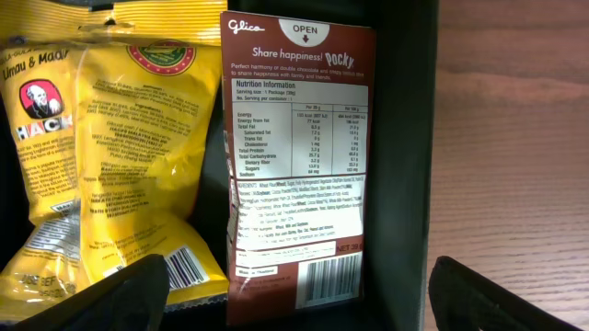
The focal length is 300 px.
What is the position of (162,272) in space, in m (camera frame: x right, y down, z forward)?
(-0.042, 0.034, 0.094)

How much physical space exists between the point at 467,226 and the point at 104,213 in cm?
20.8

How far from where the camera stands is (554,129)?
0.644 ft

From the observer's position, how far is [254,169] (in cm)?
14.4

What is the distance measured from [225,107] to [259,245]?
68mm

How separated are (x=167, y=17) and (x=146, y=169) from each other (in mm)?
78

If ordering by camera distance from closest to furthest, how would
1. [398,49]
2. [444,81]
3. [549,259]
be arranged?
1. [398,49]
2. [444,81]
3. [549,259]

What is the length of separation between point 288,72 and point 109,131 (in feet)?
0.267

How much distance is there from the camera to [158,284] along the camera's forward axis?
91mm

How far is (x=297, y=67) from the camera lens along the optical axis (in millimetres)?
140

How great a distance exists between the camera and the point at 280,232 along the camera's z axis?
149 mm

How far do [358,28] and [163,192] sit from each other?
12.2 cm

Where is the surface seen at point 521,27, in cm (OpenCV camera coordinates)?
(14.0, -8.7, 18.4)

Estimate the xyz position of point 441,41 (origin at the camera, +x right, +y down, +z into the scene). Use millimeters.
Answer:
(87, -75, 179)

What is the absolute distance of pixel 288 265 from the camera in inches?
5.98

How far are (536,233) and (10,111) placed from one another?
12.29 inches

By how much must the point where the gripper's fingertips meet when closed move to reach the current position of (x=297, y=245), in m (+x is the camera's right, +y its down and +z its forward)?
(0.001, 0.007, 0.057)

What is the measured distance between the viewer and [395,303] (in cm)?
13.1

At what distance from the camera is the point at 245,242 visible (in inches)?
5.71

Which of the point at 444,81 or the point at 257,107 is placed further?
the point at 444,81

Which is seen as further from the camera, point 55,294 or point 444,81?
point 444,81

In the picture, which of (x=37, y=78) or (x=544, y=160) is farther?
(x=544, y=160)

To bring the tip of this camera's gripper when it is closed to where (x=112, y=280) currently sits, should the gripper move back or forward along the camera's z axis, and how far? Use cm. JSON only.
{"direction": "back", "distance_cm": 2.2}

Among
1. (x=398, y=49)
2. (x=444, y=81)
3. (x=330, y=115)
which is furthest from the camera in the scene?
(x=444, y=81)

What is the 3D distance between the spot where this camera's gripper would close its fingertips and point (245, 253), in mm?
56

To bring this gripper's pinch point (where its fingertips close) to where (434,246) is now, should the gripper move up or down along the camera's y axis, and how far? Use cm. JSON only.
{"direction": "down", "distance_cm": 2.0}

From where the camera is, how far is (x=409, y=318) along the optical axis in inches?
4.68
